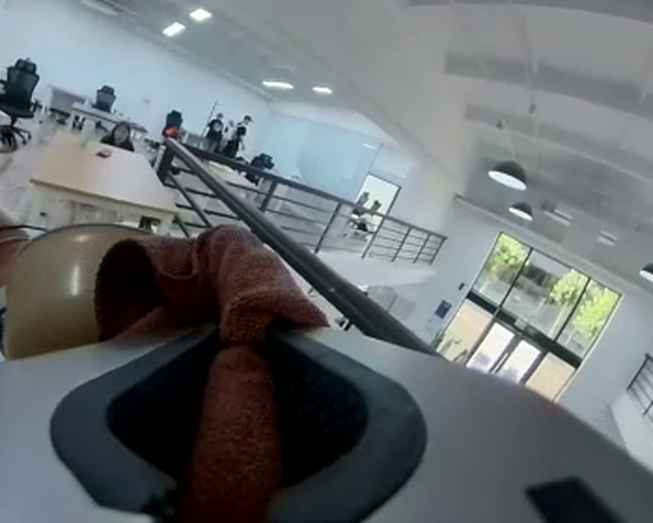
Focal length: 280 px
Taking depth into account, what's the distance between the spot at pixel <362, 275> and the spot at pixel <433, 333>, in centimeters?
373.1 centimeters.
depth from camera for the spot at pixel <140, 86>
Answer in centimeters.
466.4 centimeters.
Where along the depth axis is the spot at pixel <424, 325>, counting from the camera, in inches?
307.6 inches.
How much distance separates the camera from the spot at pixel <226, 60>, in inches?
191.8 inches.
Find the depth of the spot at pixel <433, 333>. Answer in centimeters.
775.0 centimeters.
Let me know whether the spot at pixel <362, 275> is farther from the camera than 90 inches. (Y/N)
Y.
